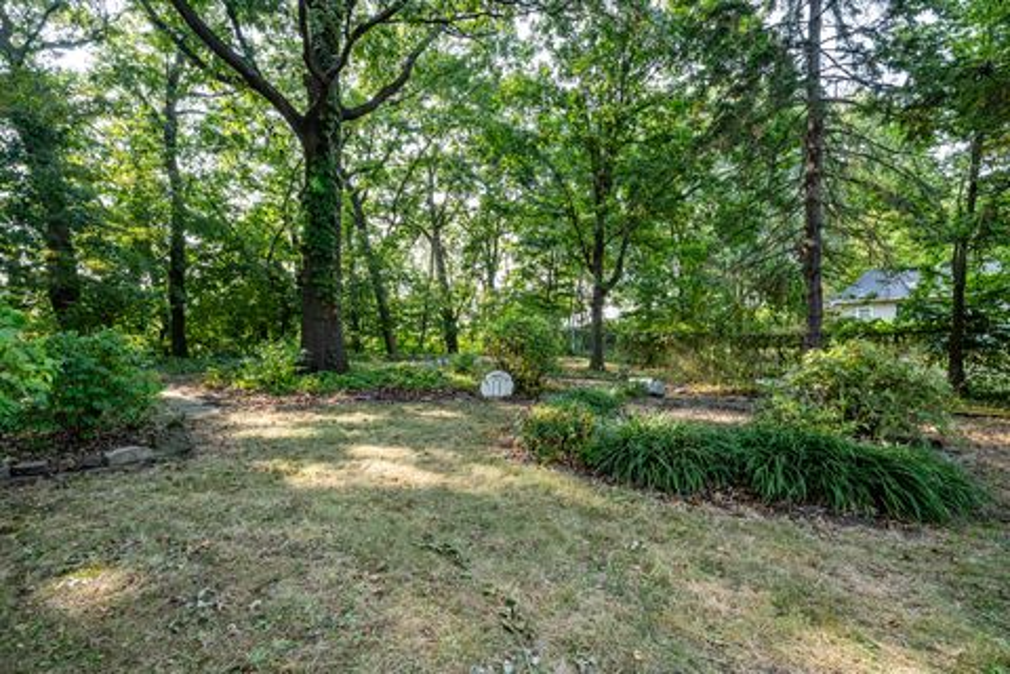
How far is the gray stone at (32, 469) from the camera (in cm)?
346.5
